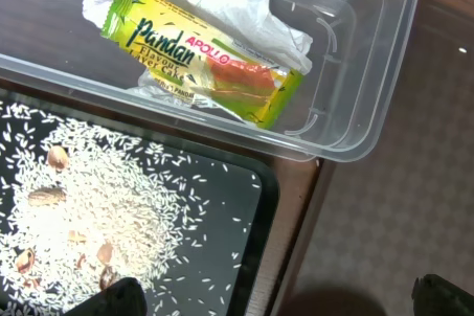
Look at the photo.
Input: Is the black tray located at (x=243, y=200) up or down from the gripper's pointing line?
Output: down
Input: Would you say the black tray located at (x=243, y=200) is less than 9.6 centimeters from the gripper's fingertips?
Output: Nope
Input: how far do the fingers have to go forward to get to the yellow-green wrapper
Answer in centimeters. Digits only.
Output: 18.6
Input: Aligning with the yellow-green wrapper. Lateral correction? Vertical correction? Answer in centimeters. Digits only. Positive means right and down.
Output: (-5.5, -3.5)
